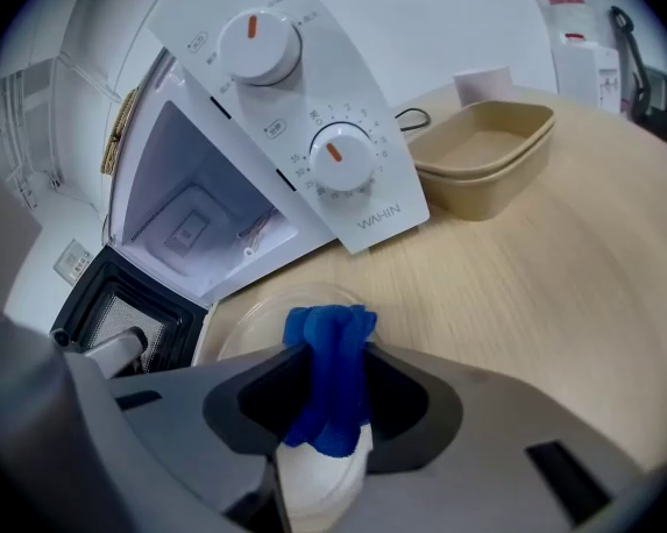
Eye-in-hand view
From where the picture was taken, the blue cloth at (330, 328) is about 92mm away.
From where the picture was taken, the spot at pixel (403, 240) is about 163mm away.
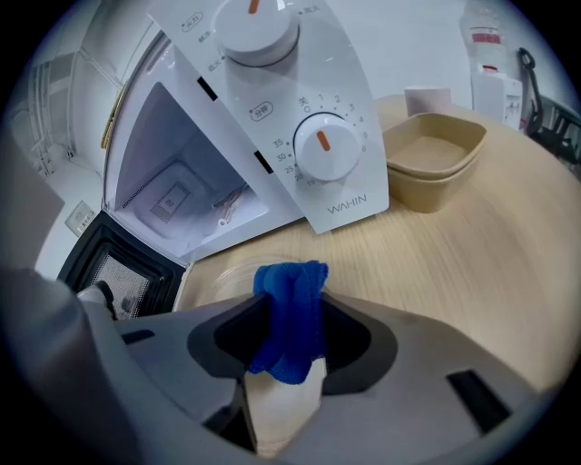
From where the picture was taken, the blue cloth at (289, 310) is about 84mm away.
From where the picture was taken, the spot at pixel (288, 197) is about 151mm away.
